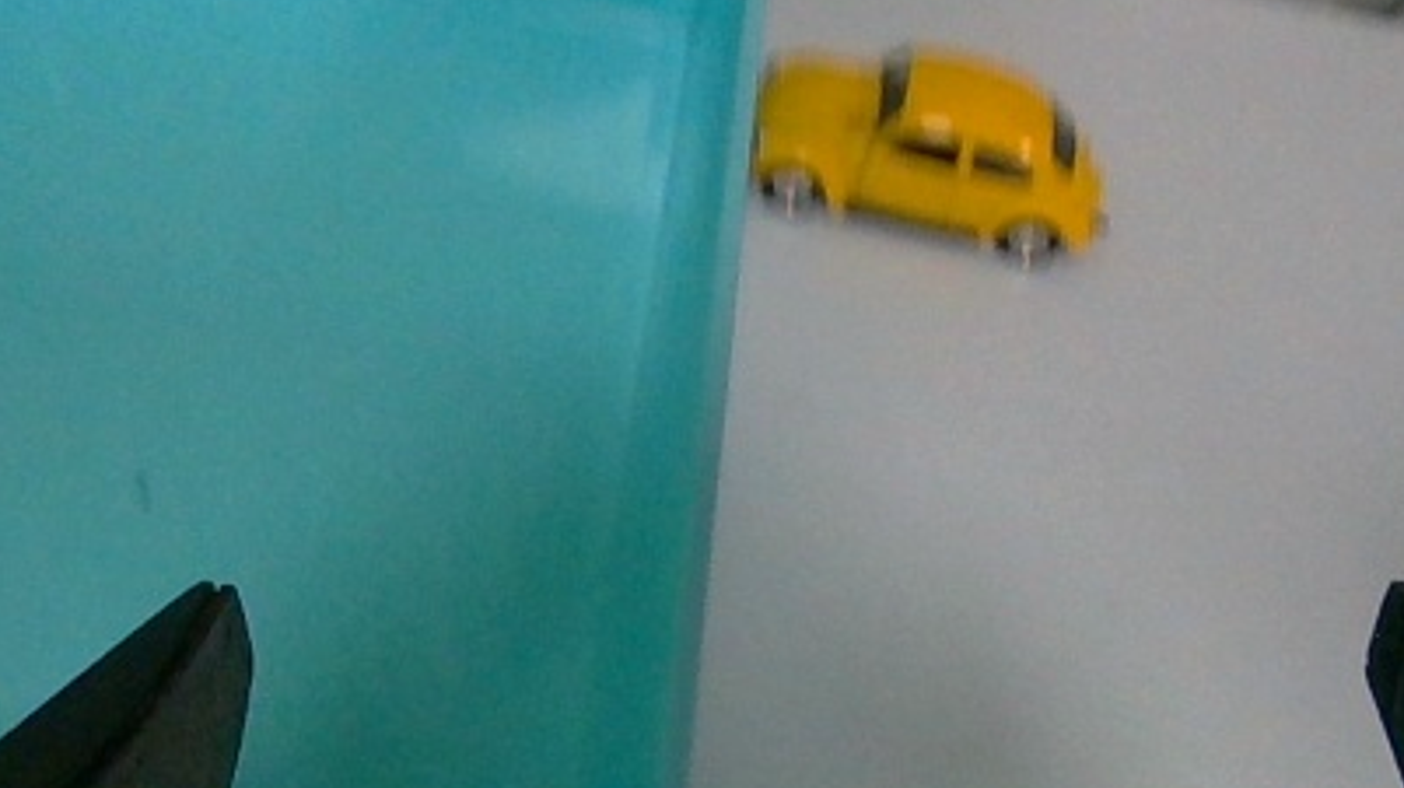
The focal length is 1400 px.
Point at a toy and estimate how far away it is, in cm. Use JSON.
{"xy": [926, 138], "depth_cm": 38.5}
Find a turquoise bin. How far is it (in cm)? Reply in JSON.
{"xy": [271, 313], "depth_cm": 35.5}
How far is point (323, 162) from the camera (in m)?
0.388
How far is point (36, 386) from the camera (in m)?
0.331
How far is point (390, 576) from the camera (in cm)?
31.6
